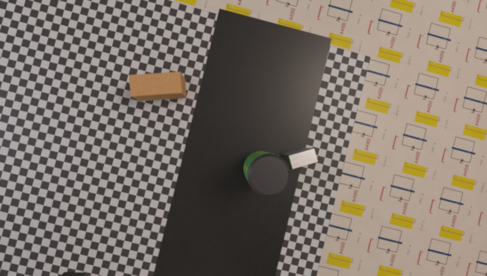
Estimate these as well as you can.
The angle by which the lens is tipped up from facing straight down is 3 degrees.
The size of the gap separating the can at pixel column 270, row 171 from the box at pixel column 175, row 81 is 16.2 centimeters.
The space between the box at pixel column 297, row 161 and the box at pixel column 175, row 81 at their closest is 21.3 centimeters.
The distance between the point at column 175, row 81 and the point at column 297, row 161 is 25.2 centimeters.
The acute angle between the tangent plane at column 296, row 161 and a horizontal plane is 0 degrees.
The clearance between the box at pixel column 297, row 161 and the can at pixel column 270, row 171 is 1.4 centimeters.
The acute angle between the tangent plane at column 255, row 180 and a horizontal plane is 0 degrees.
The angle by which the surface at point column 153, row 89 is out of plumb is 90 degrees.
